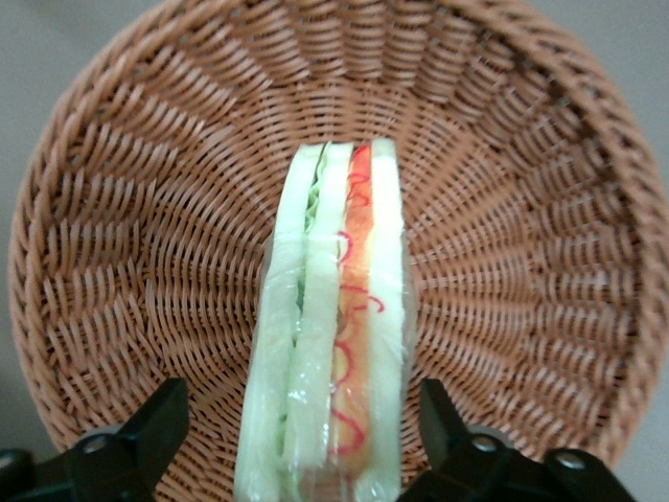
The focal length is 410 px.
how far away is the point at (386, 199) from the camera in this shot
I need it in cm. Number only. 16.0
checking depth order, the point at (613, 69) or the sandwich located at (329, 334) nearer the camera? sandwich located at (329, 334)
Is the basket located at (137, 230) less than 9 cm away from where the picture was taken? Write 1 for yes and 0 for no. 0
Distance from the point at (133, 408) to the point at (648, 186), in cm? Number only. 26.4
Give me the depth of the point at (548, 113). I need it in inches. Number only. 7.0
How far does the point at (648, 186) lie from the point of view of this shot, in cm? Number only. 16.9
